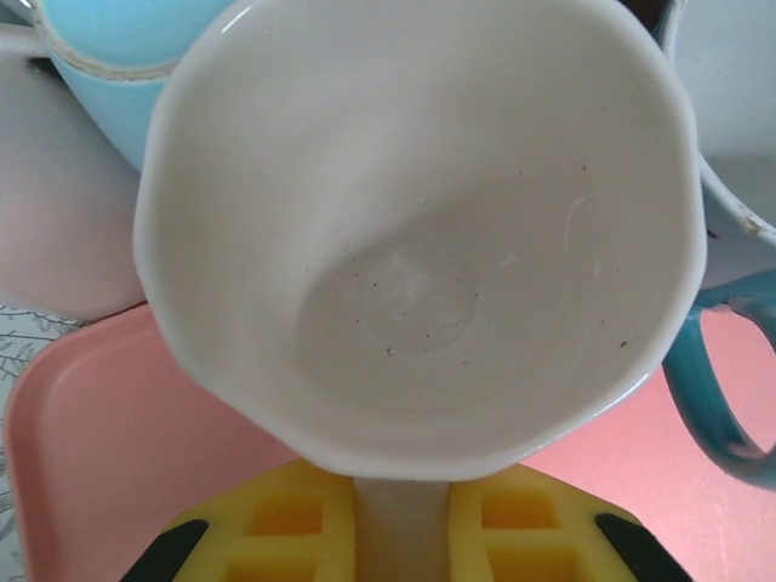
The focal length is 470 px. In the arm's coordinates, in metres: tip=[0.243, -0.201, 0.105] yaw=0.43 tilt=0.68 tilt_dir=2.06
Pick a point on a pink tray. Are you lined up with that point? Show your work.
Pink tray: pixel (117, 441)
Going straight down, the gripper lands at: (401, 464)
Error right in the picture ≈ -0.117 m
Error up in the picture ≈ -0.001 m
Picture right, in the arm's axes = (cos(yaw), sin(yaw)) = (cos(0.43), sin(0.43)) = (0.909, 0.417)
Picture up, in the arm's axes = (-sin(yaw), cos(yaw)) = (-0.417, 0.909)
Move = error right × picture right + error up × picture up = -0.117 × (0.909, 0.417) + (-0.001) × (-0.417, 0.909) = (-0.106, -0.050) m
Target = tip + move = (0.243, -0.201) + (-0.106, -0.050) = (0.137, -0.251) m
Length of the move = √((-0.106)² + (-0.050)²) = 0.117 m
Lined up (within 0.02 m)? 0.117 ≥ 0.02, so no
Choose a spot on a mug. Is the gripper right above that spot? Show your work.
Mug: pixel (421, 247)
Going straight down, the gripper lands at: (401, 464)
Error right in the picture ≈ 0.005 m
Error up in the picture ≈ 0.051 m
Picture right, in the arm's axes = (cos(yaw), sin(yaw)) = (cos(0.43), sin(0.43)) = (0.909, 0.417)
Picture up, in the arm's axes = (-sin(yaw), cos(yaw)) = (-0.417, 0.909)
Move = error right × picture right + error up × picture up = 0.005 × (0.909, 0.417) + 0.051 × (-0.417, 0.909) = (-0.017, 0.048) m
Target = tip + move = (0.243, -0.201) + (-0.017, 0.048) = (0.226, -0.153) m
Length of the move = √((-0.017)² + 0.048²) = 0.051 m
Lined up (within 0.02 m)? 0.051 ≥ 0.02, so no
